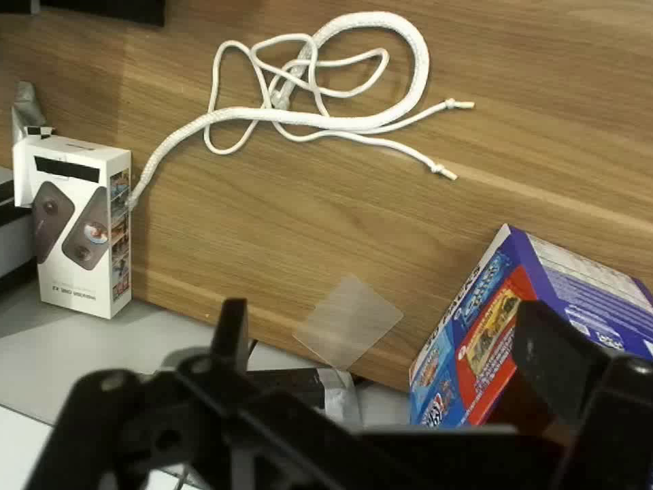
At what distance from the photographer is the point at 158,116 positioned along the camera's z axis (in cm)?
60.8

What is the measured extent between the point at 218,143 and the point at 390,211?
225 mm

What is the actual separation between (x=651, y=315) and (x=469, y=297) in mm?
166

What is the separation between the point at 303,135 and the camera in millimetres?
586

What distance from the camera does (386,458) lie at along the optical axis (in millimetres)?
78

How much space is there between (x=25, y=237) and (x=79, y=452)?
677 millimetres

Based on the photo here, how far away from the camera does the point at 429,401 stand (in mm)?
552

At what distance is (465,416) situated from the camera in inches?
18.06

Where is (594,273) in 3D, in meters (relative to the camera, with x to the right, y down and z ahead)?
(0.275, 0.030, 0.537)

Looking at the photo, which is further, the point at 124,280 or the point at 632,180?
the point at 124,280

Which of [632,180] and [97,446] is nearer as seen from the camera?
[97,446]

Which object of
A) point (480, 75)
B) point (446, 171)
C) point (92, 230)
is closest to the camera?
point (480, 75)

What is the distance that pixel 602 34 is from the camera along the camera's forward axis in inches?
19.57

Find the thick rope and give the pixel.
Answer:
(313, 120)

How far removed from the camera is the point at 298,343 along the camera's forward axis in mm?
702

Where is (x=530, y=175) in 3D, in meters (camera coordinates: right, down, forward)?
(0.219, -0.075, 0.560)

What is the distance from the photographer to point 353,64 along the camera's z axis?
546 mm

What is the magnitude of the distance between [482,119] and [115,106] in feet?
1.44
